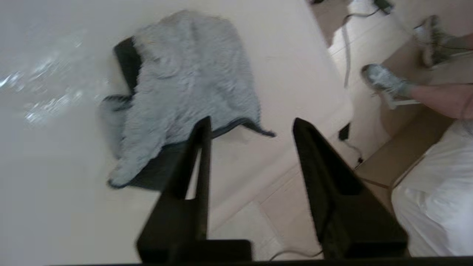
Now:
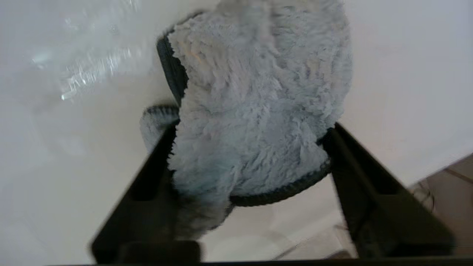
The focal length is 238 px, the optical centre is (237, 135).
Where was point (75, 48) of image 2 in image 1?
[50, 56]
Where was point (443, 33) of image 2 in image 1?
[301, 51]
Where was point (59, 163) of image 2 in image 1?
[26, 149]
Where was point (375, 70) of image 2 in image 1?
[266, 73]
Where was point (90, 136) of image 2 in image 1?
[58, 123]
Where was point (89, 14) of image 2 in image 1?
[64, 33]
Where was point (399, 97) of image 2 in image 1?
[285, 90]
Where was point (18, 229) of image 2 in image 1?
out of view
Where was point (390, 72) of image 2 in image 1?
[276, 74]
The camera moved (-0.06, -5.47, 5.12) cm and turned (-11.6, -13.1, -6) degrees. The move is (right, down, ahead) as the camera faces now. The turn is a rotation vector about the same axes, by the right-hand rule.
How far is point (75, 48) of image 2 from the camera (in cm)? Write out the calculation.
Match in image 1: (50, 56)
Lens distortion: small
With the camera's turn undone = (50, 56) rotated by (11.6, 13.1, 6) degrees = (124, -3)
Shift in y = -3 - 48 = -51 px
Pixels from centre = -3 - 135 = -138 px
Depth = (focal length * move down - pixels from centre * move ahead) / shift = (238 * (-5.47) - (-138) * 5.12) / (-51) = (-1301.86 - (-706.56)) / (-51) = -595.3 / (-51) = 11.7 cm
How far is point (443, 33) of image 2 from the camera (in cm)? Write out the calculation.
Match in image 1: (301, 51)
Lens distortion: small
With the camera's turn undone = (301, 51) rotated by (11.6, 13.1, 6) degrees = (389, -9)
Shift in x = 389 - 443 = -54 px
Pixels from centre = 389 - 237 = 152 px
Depth = (focal length * move right - pixels from centre * move ahead) / shift = (238 * (-0.06) - 152 * 5.12) / (-54) = (-14.28 - 778.24) / (-54) = -792.52 / (-54) = 14.7 cm
